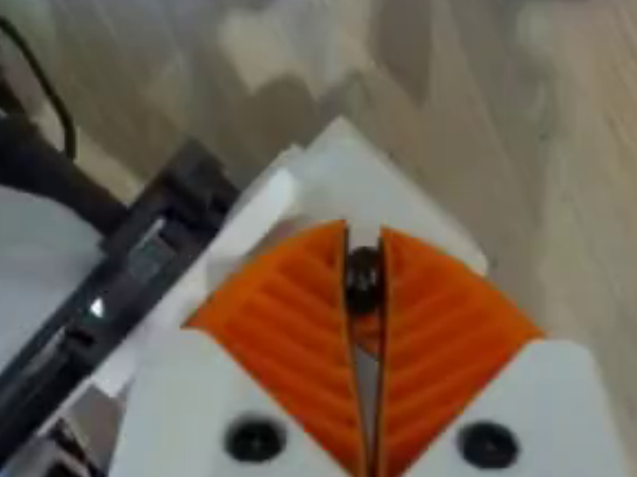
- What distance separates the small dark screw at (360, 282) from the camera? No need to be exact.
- 18 centimeters
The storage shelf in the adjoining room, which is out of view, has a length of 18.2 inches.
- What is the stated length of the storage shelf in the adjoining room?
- 18.2 inches
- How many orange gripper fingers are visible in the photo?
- Two
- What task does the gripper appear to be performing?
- Grasping a small dark object
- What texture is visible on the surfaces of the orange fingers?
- Parallel diagonal ridges
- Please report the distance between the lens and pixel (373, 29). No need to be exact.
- 35 centimeters
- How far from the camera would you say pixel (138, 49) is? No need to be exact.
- 36 centimeters
